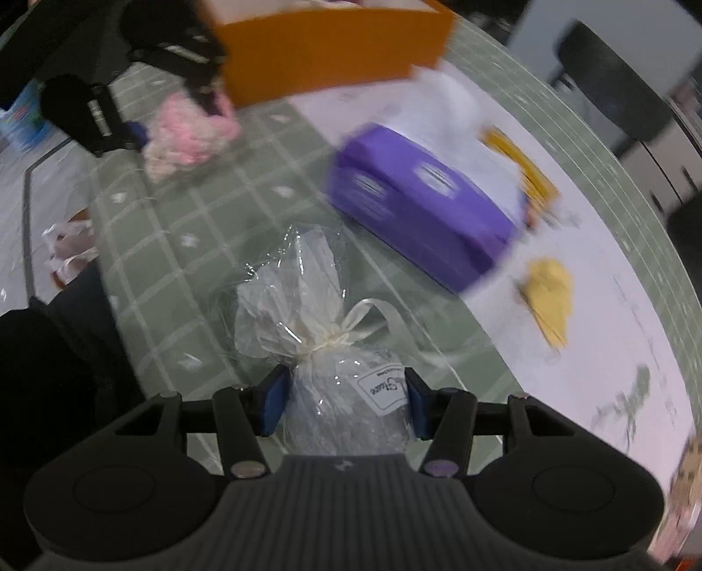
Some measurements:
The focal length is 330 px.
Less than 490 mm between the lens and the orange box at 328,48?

Yes

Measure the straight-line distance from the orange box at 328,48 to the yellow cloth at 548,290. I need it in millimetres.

353

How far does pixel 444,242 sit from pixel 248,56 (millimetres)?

269

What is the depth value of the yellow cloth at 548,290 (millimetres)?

300

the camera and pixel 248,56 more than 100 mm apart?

Yes

